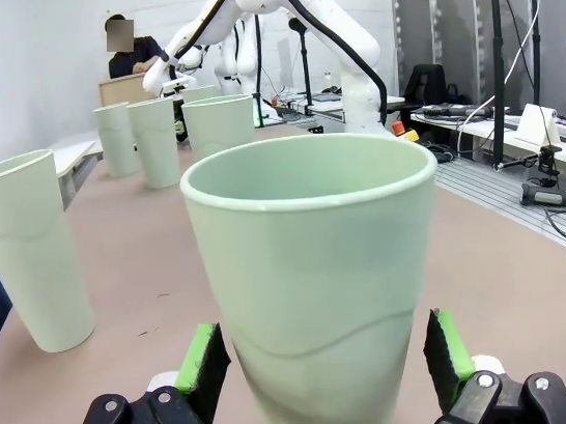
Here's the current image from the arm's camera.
The point at 92,27 is at a depth of 297.2 centimetres.
In the real scene, the point at 565,326 and the point at 223,363 are separated by 26.8 centimetres, point to point.
The depth of the point at 223,363 is 13.4 centimetres.
The direct distance between the point at 274,149 and the point at 92,27 works out to 377.4 centimetres.
